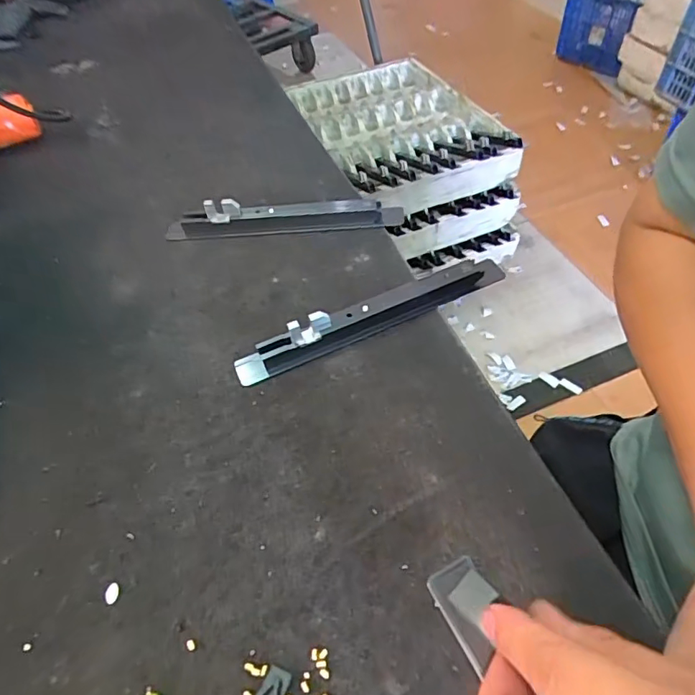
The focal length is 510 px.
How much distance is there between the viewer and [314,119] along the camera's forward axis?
1144 millimetres

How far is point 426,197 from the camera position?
1.012m

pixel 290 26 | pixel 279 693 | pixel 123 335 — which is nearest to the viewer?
pixel 279 693

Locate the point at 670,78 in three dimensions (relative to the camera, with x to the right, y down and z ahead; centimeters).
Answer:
(83.0, -69.2, 130.7)

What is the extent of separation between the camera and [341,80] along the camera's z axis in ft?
4.090

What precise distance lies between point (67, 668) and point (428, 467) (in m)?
0.213

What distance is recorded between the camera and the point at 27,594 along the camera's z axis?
0.278 metres

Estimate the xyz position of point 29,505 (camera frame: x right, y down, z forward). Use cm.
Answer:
(-19.3, 9.6, 30.8)

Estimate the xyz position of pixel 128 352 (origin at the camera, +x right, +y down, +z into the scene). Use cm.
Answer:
(-16.3, 0.3, 38.0)

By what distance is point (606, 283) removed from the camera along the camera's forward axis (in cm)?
132.6

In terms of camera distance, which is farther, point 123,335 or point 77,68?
point 77,68

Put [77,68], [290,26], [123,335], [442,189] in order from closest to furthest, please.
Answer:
[123,335], [77,68], [442,189], [290,26]

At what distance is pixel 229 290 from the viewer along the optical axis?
1.320ft

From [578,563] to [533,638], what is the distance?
104 mm

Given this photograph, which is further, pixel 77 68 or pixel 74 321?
pixel 77 68

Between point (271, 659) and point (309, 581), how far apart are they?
0.129 feet

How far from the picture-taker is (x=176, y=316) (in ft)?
1.293

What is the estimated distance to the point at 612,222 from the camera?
1436 millimetres

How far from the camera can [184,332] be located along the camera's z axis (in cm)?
38.5

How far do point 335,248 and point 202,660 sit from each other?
29.9 cm

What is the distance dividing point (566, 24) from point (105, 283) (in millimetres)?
2183

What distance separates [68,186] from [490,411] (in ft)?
1.544

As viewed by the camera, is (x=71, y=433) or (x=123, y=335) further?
(x=123, y=335)
